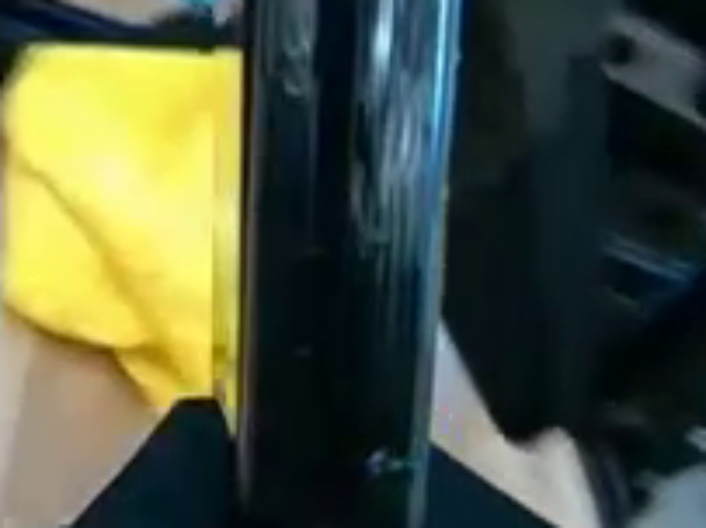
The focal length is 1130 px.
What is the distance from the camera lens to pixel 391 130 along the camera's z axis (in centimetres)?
7.1

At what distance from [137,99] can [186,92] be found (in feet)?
0.07

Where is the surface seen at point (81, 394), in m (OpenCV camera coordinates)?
(-0.103, 0.049, 0.415)

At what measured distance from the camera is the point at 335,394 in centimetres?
7.4

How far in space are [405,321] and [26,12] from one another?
1.710ft

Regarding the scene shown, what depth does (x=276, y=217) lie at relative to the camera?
0.234 ft

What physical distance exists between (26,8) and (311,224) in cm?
52.1

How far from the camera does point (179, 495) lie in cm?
8.4

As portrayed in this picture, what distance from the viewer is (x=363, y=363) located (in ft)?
0.24

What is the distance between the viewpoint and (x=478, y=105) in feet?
0.55

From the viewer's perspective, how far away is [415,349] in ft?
0.24

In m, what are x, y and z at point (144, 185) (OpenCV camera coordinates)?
(-0.079, -0.029, 0.415)

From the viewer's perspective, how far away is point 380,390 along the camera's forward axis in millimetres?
74

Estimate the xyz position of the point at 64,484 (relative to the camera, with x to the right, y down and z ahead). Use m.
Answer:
(-0.100, 0.076, 0.378)

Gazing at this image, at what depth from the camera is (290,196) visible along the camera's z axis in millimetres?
71
